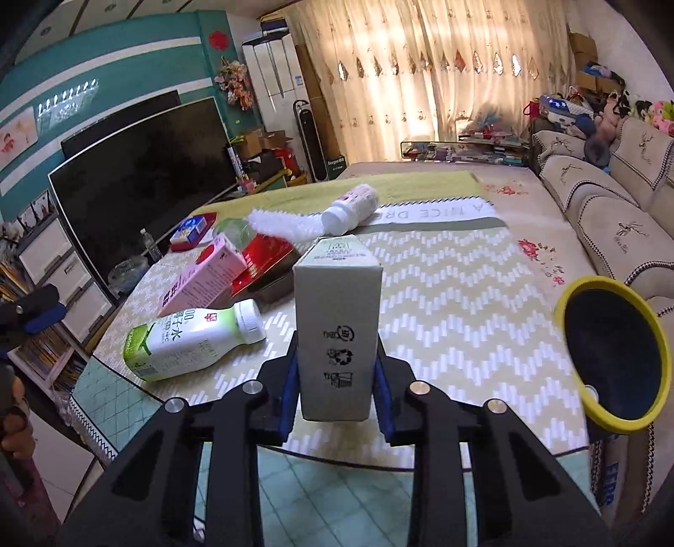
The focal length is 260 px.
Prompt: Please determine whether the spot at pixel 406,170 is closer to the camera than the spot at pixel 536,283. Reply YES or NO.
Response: NO

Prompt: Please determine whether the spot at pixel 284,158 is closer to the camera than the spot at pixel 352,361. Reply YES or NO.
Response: NO

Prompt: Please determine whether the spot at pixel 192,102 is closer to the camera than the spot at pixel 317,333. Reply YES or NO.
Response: NO

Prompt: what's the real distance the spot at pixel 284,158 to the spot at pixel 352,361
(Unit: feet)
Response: 8.2

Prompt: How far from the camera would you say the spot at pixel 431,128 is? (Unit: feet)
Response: 7.6

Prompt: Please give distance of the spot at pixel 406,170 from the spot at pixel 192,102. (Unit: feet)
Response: 6.2

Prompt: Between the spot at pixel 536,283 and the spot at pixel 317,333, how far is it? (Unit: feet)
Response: 0.8

